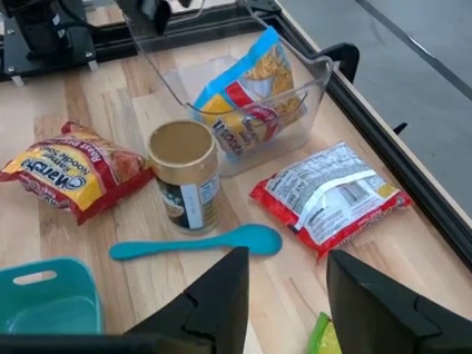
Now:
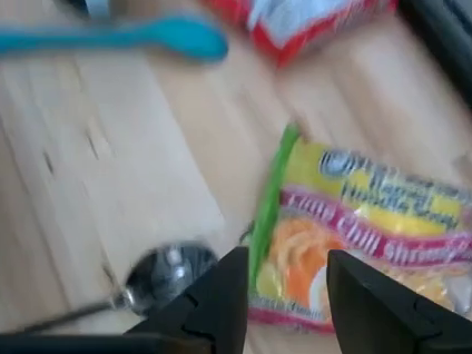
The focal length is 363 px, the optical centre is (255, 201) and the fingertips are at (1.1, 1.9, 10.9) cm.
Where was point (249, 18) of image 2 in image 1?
[296, 224]
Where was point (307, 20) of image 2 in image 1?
[338, 227]
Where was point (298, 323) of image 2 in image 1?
out of view
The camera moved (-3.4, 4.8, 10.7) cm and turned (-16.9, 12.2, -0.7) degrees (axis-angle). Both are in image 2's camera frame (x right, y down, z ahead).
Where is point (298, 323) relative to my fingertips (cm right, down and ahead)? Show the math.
In image 1: out of view, so can't triangulate
Depth by eye ≈ 18.8 cm
Right of the camera = (x − centre x) × depth ÷ focal length = (298 − 255) × 18.8 ÷ 363 = 2.2 cm
Down from the camera = (y − centre y) × depth ÷ focal length = (323 − 201) × 18.8 ÷ 363 = 6.3 cm
Offset = (right, down, depth) − fingertips = (2.2, 6.3, 18.8) − (1.1, 1.9, 10.9) = (1.1, 4.4, 7.9) cm
If I closed now, would that point be between the fingertips? no
